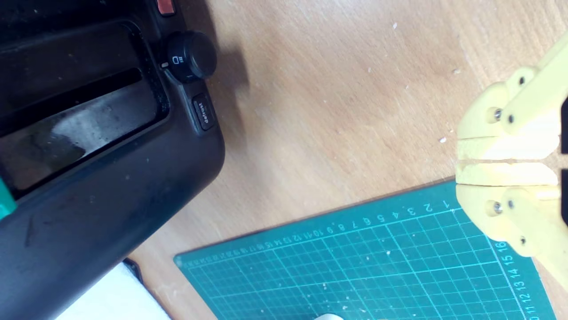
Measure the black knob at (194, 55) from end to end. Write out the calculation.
Real size ≈ 3.6 cm
Endpoints: (168, 60), (215, 52)
Size in pixels = sqrt((215 - 168)^2 + (60 - 52)^2) = 48 px
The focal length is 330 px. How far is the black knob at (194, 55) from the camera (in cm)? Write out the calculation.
Depth = focal length * real size / size in pixels = 330 * 3.6 / 48 = 24.8 cm
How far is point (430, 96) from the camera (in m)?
0.239
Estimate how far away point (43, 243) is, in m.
0.161
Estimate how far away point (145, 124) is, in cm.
22.0
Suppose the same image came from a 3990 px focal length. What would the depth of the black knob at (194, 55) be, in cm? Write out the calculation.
Depth = focal length * real size / size in pixels = 3990 * 3.6 / 48 = 299.2 cm
